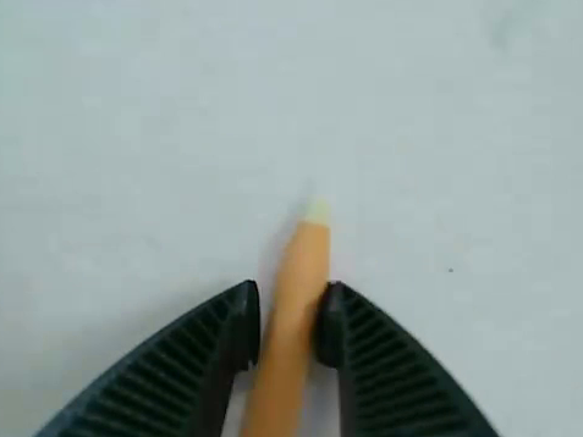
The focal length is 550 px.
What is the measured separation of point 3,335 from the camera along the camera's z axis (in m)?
0.13

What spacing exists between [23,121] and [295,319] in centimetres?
8.5

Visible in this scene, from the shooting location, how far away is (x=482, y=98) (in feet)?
0.52

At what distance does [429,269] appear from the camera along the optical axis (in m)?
0.15

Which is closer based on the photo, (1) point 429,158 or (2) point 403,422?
(2) point 403,422

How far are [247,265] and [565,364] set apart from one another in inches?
3.49

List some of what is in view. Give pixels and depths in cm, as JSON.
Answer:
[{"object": "orange pencil", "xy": [296, 288], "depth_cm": 13.7}]

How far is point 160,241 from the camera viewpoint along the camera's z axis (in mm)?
141

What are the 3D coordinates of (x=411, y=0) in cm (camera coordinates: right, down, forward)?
(3.4, -6.3, 15.9)

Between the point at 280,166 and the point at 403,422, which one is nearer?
the point at 403,422

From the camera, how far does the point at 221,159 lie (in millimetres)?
146

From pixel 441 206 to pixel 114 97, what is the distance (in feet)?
0.30

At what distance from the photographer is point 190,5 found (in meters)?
0.15

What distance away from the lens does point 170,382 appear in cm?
9.7

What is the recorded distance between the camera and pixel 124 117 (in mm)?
143

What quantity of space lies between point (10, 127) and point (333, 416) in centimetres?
11.0

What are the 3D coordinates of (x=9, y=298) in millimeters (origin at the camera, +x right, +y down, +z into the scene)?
(-68, 19, 134)
